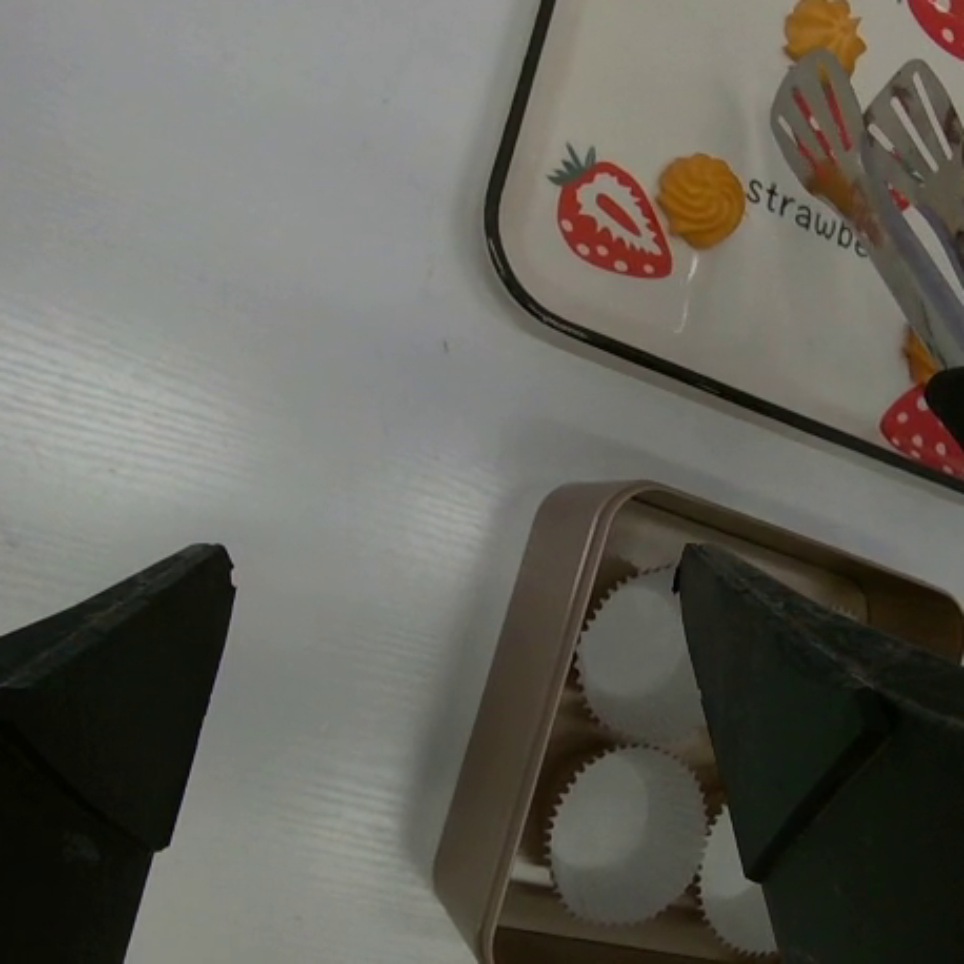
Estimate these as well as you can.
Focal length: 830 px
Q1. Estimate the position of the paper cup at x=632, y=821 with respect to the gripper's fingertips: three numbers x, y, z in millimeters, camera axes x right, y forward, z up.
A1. (67, 194, -131)

